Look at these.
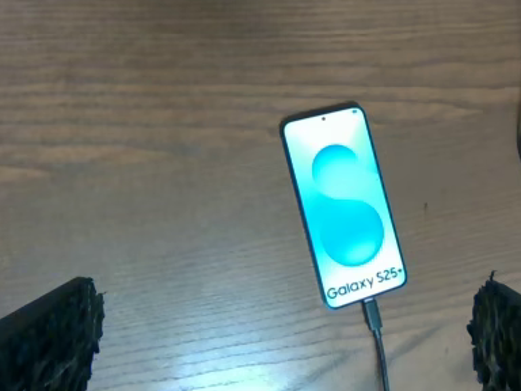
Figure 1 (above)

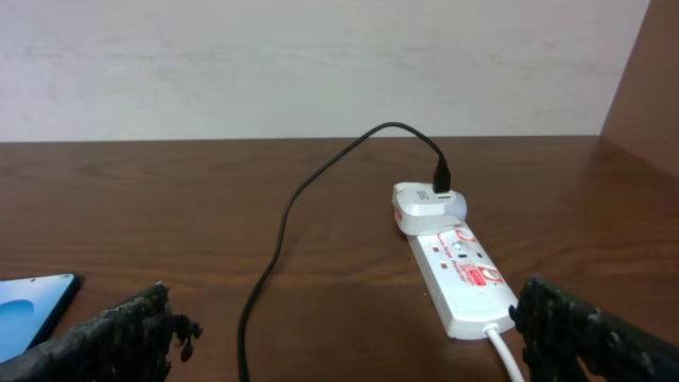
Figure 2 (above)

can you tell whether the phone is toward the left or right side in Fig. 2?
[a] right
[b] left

[b] left

